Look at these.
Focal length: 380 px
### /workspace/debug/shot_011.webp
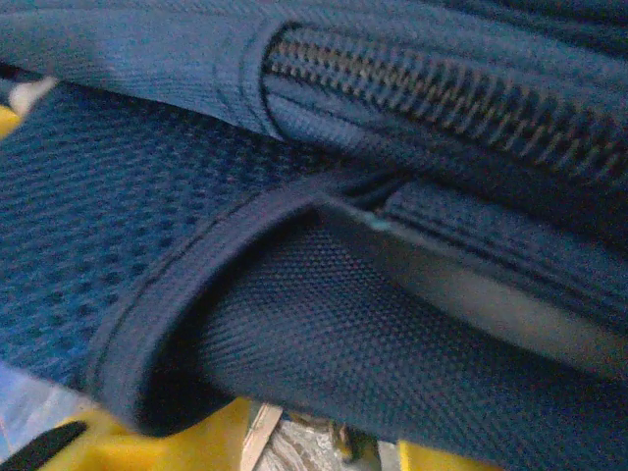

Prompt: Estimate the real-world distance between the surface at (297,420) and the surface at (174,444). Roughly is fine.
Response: Approximately 4 inches

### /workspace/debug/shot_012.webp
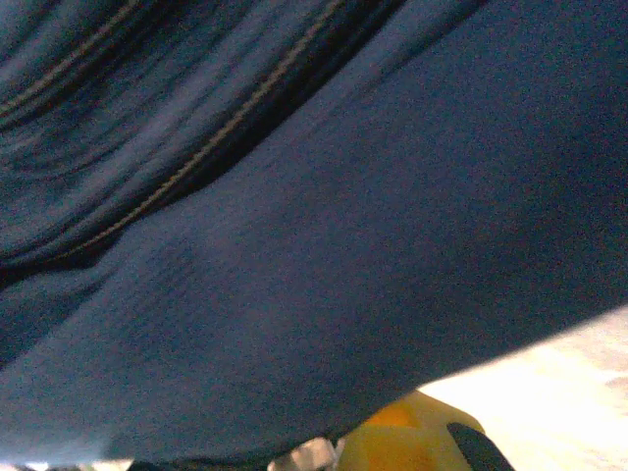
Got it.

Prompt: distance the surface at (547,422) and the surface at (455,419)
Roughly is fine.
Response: Approximately 3 inches

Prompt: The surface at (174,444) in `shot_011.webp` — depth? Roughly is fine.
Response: Approximately 2 inches

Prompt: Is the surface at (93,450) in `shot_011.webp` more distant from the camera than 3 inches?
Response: Nope

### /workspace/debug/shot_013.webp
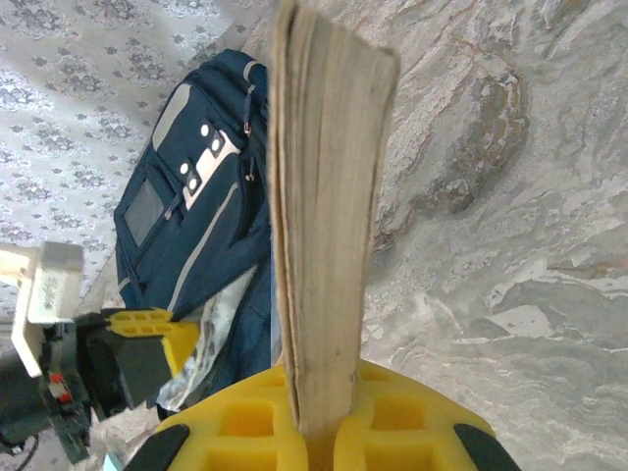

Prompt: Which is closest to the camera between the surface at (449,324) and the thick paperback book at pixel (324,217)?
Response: The thick paperback book at pixel (324,217)

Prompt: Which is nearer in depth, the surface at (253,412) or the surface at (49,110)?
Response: The surface at (253,412)

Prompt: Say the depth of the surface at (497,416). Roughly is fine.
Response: Approximately 9 inches

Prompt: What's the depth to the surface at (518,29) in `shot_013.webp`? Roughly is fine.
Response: Approximately 11 inches

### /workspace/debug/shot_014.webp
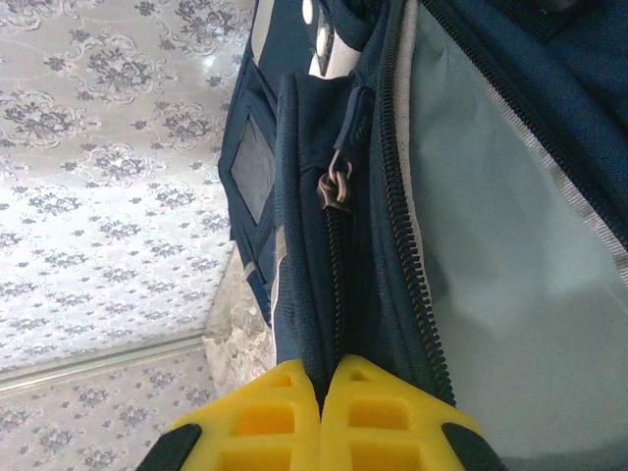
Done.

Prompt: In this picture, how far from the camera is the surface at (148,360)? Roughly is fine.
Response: Approximately 32 inches

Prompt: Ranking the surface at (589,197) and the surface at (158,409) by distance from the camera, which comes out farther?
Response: The surface at (158,409)

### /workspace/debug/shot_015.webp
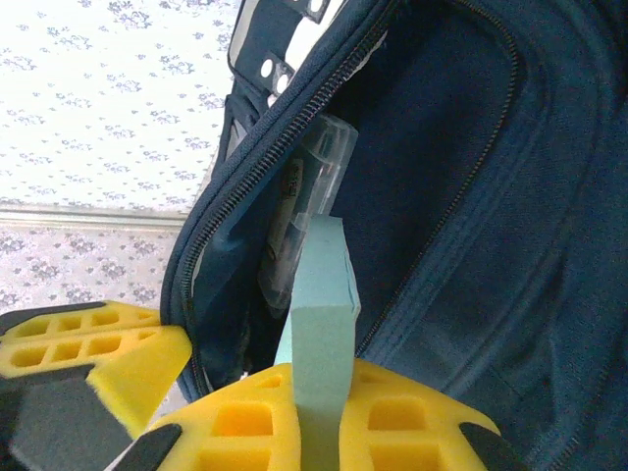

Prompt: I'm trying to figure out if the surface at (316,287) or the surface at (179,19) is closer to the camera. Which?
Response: The surface at (316,287)

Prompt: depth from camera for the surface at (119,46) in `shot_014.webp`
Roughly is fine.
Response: Approximately 12 inches

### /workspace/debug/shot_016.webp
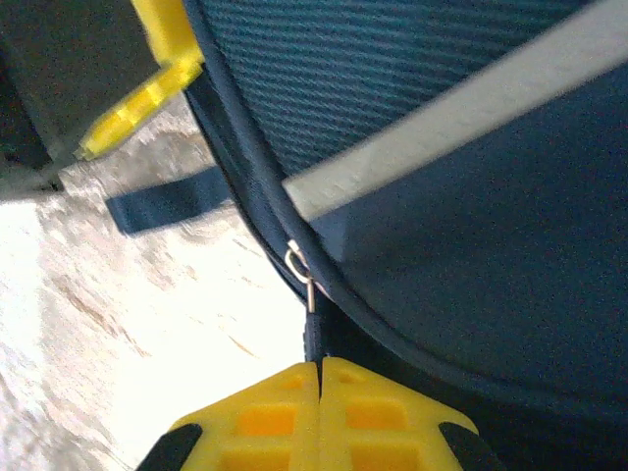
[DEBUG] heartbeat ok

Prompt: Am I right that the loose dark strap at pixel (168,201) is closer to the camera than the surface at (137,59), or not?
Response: Nope

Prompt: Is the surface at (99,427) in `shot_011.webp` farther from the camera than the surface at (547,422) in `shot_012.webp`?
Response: Nope

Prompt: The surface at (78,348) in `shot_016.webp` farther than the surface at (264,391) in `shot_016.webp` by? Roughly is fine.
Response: Approximately 9 inches

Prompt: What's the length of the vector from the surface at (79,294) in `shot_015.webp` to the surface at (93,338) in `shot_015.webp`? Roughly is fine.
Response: Approximately 31 inches

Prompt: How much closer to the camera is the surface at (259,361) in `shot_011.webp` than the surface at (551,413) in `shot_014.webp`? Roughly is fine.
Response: 3 inches

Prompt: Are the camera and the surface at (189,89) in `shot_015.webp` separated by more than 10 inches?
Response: Yep

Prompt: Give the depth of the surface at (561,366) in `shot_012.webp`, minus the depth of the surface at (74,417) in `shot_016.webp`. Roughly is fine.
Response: -8 inches

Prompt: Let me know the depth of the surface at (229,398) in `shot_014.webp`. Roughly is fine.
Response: Approximately 3 inches

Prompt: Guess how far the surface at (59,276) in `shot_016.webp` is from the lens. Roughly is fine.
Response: Approximately 12 inches

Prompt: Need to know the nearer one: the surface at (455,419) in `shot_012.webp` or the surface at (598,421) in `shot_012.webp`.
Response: The surface at (455,419) in `shot_012.webp`

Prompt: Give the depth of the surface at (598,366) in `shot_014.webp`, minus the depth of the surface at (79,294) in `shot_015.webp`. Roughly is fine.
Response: -27 inches

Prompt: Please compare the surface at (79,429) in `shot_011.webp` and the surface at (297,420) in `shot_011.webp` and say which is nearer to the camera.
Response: The surface at (79,429) in `shot_011.webp`

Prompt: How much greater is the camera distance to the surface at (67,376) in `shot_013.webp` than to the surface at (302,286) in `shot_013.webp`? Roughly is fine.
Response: Approximately 7 inches

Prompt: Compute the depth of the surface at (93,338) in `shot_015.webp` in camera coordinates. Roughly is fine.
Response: Approximately 6 inches

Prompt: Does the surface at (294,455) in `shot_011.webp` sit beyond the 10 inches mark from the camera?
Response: Nope

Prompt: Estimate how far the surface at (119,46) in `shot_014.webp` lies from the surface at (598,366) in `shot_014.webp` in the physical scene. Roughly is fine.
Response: Approximately 15 inches

